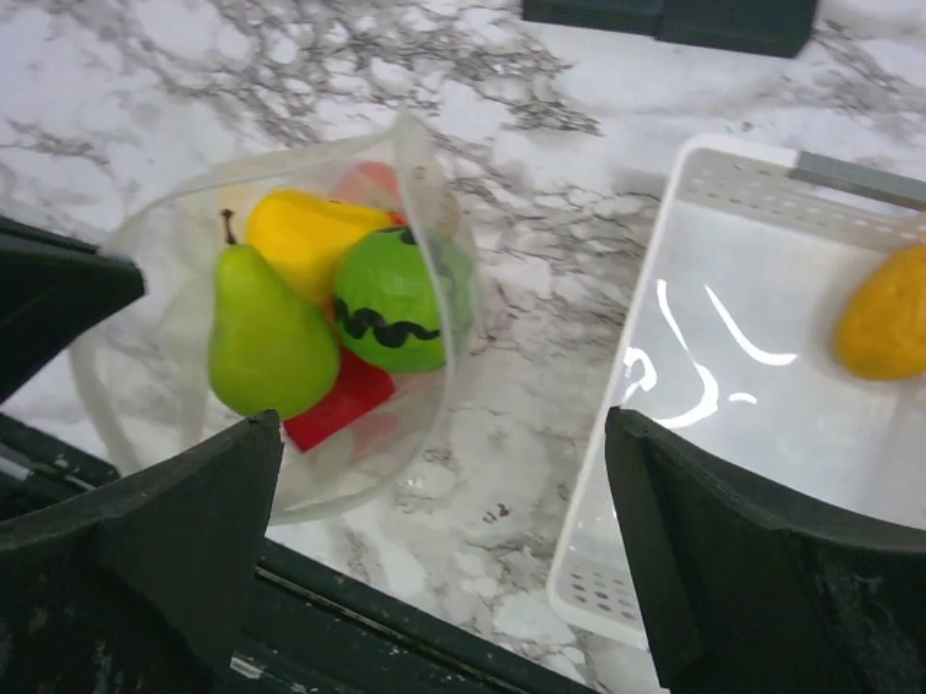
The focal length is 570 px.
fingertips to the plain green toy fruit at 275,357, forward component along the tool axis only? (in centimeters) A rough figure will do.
9

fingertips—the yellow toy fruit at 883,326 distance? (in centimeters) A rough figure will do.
32

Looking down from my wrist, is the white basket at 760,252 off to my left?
No.

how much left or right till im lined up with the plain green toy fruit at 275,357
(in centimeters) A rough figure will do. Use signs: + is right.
-9

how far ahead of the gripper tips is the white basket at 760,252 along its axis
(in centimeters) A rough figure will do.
23

